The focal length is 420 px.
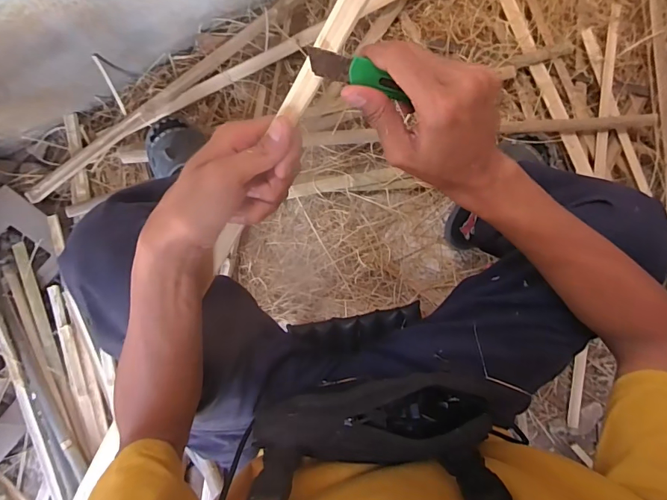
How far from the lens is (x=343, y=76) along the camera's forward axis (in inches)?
11.53

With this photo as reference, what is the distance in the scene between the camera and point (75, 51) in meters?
0.842

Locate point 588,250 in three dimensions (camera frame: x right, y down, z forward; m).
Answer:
(0.221, 0.000, 0.355)

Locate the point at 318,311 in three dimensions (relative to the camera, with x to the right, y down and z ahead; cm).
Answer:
(-3.1, 13.6, 93.8)

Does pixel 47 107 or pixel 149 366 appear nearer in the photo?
pixel 149 366

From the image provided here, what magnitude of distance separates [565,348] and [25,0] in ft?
3.042

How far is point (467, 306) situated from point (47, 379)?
91.9cm

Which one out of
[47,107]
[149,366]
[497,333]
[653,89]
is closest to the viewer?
[149,366]

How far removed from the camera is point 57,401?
94.4 cm

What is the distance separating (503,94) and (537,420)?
723 millimetres

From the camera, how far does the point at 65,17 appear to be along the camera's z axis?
75.5cm

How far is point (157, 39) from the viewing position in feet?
2.956

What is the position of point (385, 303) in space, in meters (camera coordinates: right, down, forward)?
(0.115, 0.117, 0.926)

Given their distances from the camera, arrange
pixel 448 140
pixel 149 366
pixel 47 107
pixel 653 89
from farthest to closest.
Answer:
pixel 47 107 > pixel 653 89 > pixel 149 366 > pixel 448 140

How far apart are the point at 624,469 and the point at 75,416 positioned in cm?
102.6

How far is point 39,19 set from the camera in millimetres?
735

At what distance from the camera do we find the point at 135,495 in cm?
37.0

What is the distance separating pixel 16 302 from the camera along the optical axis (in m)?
0.985

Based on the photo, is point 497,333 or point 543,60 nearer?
point 497,333

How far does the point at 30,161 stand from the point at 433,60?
1.089 meters

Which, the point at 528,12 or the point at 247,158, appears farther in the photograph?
the point at 528,12

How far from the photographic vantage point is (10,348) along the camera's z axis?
0.961 meters

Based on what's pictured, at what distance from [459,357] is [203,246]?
368 mm
